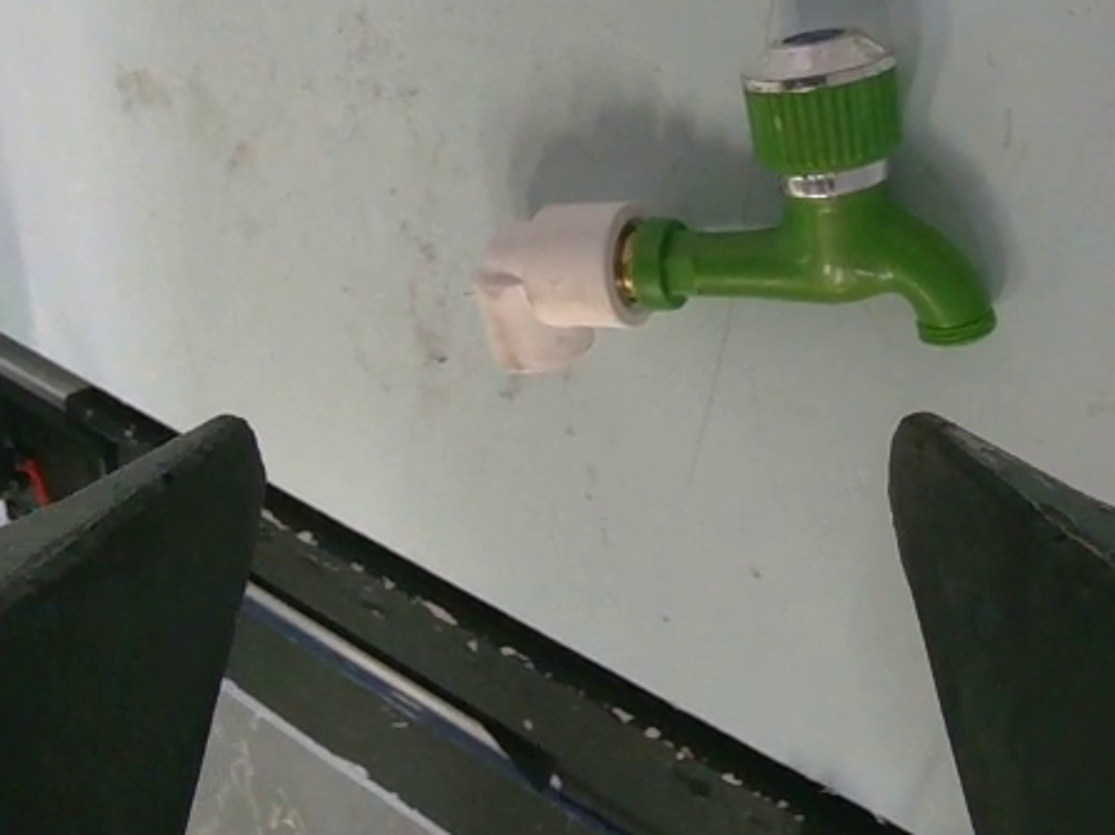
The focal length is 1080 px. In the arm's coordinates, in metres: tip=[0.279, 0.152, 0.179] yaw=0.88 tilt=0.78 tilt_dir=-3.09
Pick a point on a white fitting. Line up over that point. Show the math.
White fitting: at (548, 266)
Where the gripper would land: (942, 188)
Offset right in the image ~ -0.101 m
Offset up in the image ~ -0.027 m
Image right, in the arm's axes = (cos(yaw), sin(yaw)) = (cos(0.88), sin(0.88)) = (0.637, 0.771)
Image up, in the arm's axes = (-sin(yaw), cos(yaw)) = (-0.771, 0.637)
Move = offset right * image right + offset up * image up = -0.101 * (0.637, 0.771) + (-0.027) * (-0.771, 0.637) = (-0.044, -0.095) m
New position = tip + move = (0.279, 0.152) + (-0.044, -0.095) = (0.235, 0.057) m
Distance to move = sqrt((-0.044)**2 + (-0.095)**2) = 0.105 m
Lined up already (within 0.02 m)? 0.105 >= 0.02, so no
